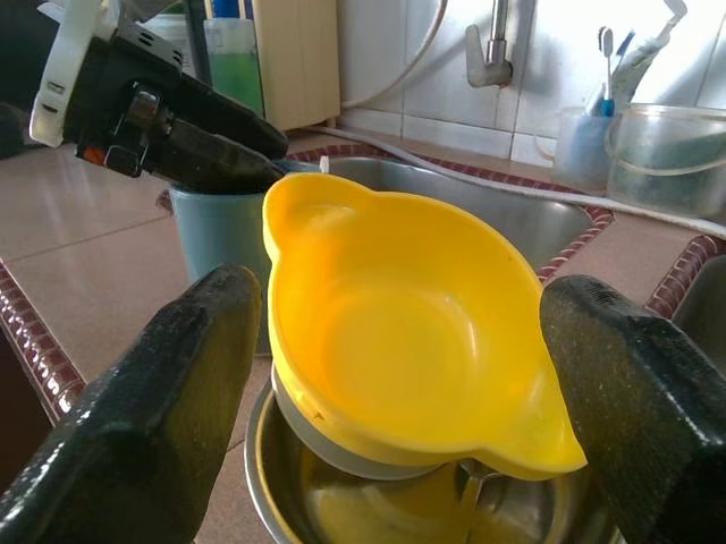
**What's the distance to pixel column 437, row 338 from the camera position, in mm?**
194 millimeters from the camera.

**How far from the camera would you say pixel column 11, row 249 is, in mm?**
Looks like 390 millimeters.

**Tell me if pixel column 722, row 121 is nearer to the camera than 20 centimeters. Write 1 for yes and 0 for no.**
0

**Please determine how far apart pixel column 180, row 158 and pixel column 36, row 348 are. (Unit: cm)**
roughly 16.5 centimeters

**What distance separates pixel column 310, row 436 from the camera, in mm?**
It's about 181 millimeters away.

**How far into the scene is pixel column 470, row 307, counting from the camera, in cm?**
Pixel column 470, row 307 sits about 19.8 centimeters away.

